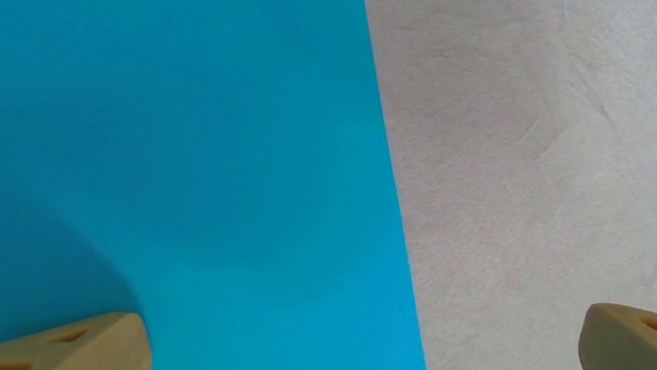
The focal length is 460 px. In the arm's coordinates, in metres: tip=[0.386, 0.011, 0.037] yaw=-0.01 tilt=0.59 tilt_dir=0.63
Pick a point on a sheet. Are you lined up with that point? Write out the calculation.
Sheet: at (184, 116)
Where the gripper would land: (317, 291)
Gap right in the picture ≈ -0.029 m
Gap up in the picture ≈ 0.043 m
Picture right, in the arm's axes = (cos(yaw), sin(yaw)) = (cos(-0.01), sin(-0.01)) = (1.000, -0.010)
Picture up, in the arm's axes = (-sin(yaw), cos(yaw)) = (0.010, 1.000)
Move = gap right · picture right + gap up · picture up = -0.029 · (1.000, -0.010) + 0.043 · (0.010, 1.000) = (-0.029, 0.043) m
Target = tip + move = (0.386, 0.011) + (-0.029, 0.043) = (0.357, 0.054) m
Distance to move = √((-0.029)² + 0.043²) = 0.052 m
Lined up (within 0.02 m)? 0.052 ≥ 0.02, so no
